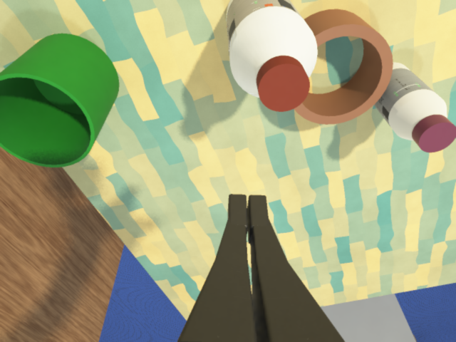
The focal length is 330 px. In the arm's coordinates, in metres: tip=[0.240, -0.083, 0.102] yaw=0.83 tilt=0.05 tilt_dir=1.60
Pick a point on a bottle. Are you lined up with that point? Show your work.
Bottle: pixel (271, 51)
Spot straight below the gripper: (231, 58)
Gap right in the picture ≈ 0.022 m
Gap up in the picture ≈ 0.013 m
Picture right, in the arm's axes = (cos(yaw), sin(yaw)) = (cos(0.83), sin(0.83)) = (0.675, 0.738)
Picture up, in the arm's axes = (-sin(yaw), cos(yaw)) = (-0.738, 0.675)
Move = gap right × picture right + gap up × picture up = 0.022 × (0.675, 0.738) + 0.013 × (-0.738, 0.675) = (0.005, 0.025) m
Target = tip + move = (0.240, -0.083) + (0.005, 0.025) = (0.245, -0.058) m
Distance to move = √(0.005² + 0.025²) = 0.025 m
Lined up (within 0.02 m)? 0.025 ≥ 0.02, so no
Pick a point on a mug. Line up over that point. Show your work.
Mug: pixel (47, 110)
Spot straight below the gripper: (231, 58)
Gap right in the picture ≈ -0.184 m
Gap up in the picture ≈ -0.094 m
Picture right, in the arm's axes = (cos(yaw), sin(yaw)) = (cos(0.83), sin(0.83)) = (0.675, 0.738)
Picture up, in the arm's axes = (-sin(yaw), cos(yaw)) = (-0.738, 0.675)
Move = gap right × picture right + gap up × picture up = -0.184 × (0.675, 0.738) + (-0.094) × (-0.738, 0.675) = (-0.055, -0.199) m
Target = tip + move = (0.240, -0.083) + (-0.055, -0.199) = (0.185, -0.282) m
Distance to move = √((-0.055)² + (-0.199)²) = 0.206 m
Already lined up (within 0.02 m)? 0.206 ≥ 0.02, so no
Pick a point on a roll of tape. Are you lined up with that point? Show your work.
Roll of tape: pixel (361, 82)
Spot straight below the gripper: (231, 58)
Gap right in the picture ≈ 0.135 m
Gap up in the picture ≈ -0.053 m
Picture right, in the arm's axes = (cos(yaw), sin(yaw)) = (cos(0.83), sin(0.83)) = (0.675, 0.738)
Picture up, in the arm's axes = (-sin(yaw), cos(yaw)) = (-0.738, 0.675)
Move = gap right × picture right + gap up × picture up = 0.135 × (0.675, 0.738) + (-0.053) × (-0.738, 0.675) = (0.130, 0.064) m
Target = tip + move = (0.240, -0.083) + (0.130, 0.064) = (0.370, -0.019) m
Distance to move = √(0.130² + 0.064²) = 0.145 m
Lined up (within 0.02 m)? 0.145 ≥ 0.02, so no
